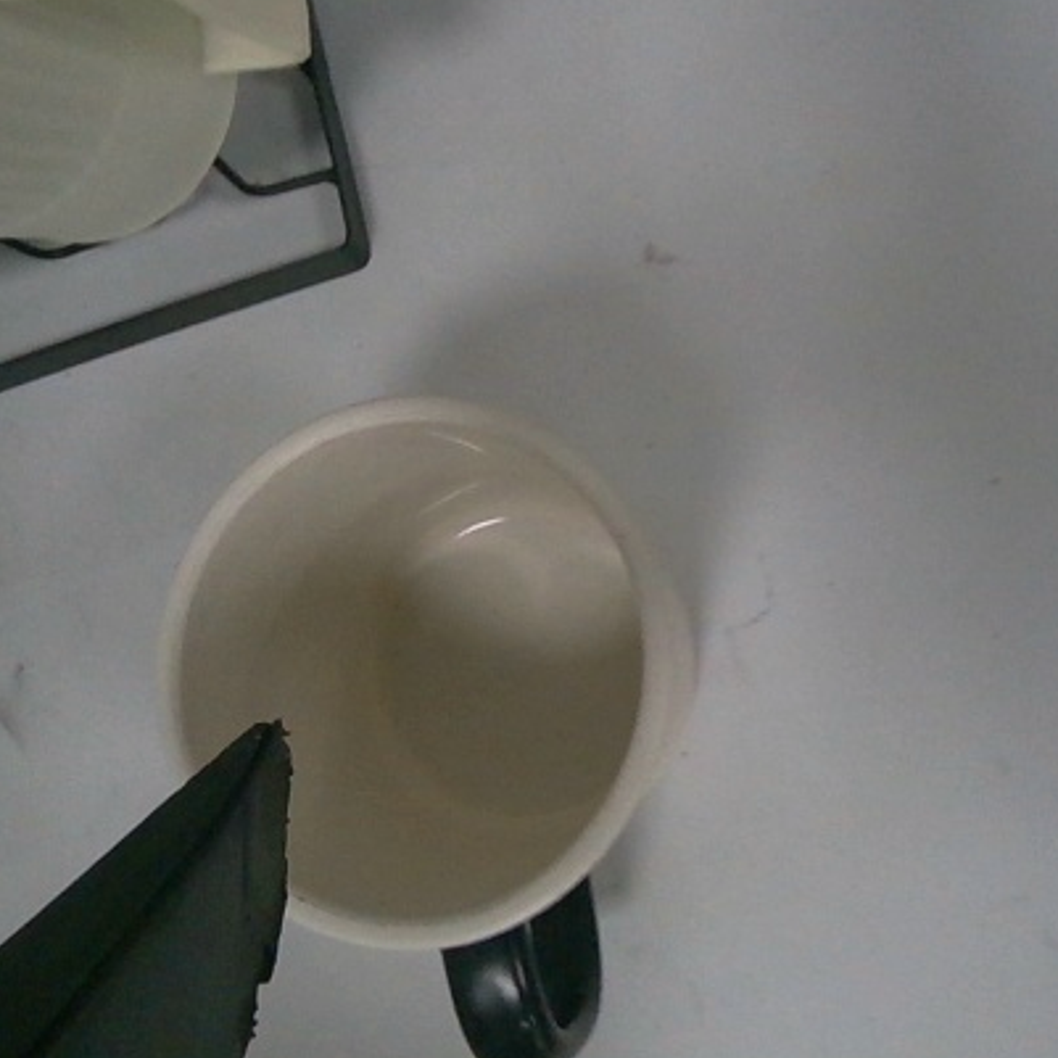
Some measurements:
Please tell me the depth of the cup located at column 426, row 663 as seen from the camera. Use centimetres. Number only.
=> 26.6
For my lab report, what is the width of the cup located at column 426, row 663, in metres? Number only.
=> 0.092
